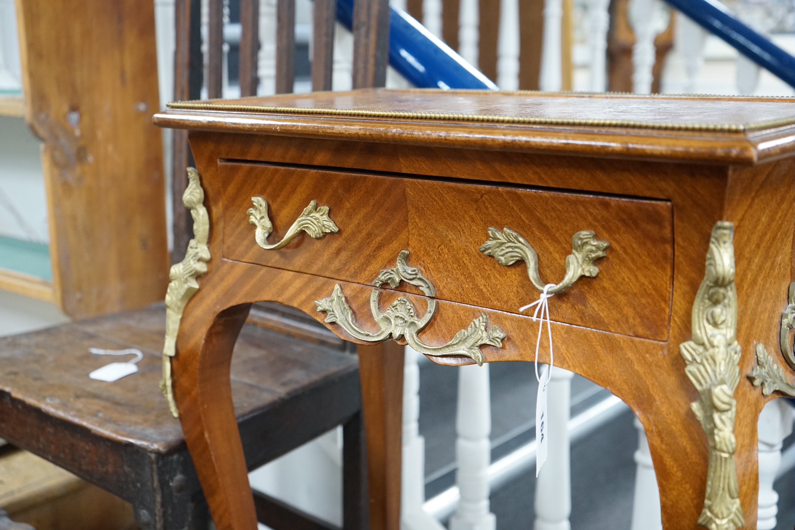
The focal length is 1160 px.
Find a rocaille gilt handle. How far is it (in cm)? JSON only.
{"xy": [409, 317], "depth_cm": 81.1}
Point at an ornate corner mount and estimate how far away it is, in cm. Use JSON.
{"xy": [186, 277], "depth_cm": 93.4}
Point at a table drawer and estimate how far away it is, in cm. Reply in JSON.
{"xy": [461, 239], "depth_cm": 77.9}
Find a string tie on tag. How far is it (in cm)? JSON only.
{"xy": [541, 318], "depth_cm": 74.8}
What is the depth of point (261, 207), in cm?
87.6
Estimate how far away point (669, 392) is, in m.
0.71
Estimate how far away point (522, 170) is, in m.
0.74
